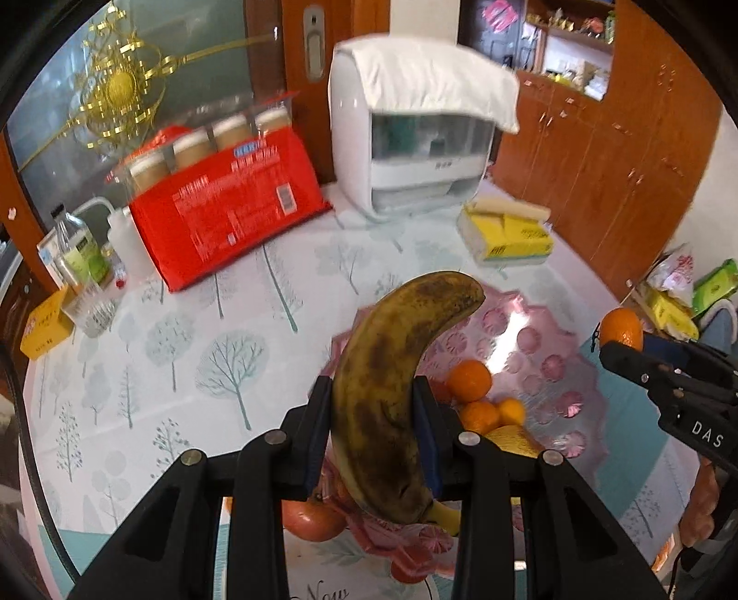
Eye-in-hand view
the tomato-like red fruit @ 314,519 camera depth - 16 centimeters
the spot at pixel 469,117 camera depth - 35 centimeters
the white appliance @ 410,153 camera depth - 36 centimeters
the red package @ 220,207 camera depth - 33 centimeters
the table @ 183,346 camera depth - 31 centimeters
the yellow tissue pack @ 507,235 camera depth - 36 centimeters
camera depth of the brown-spotted banana @ 391,393 - 10 centimeters
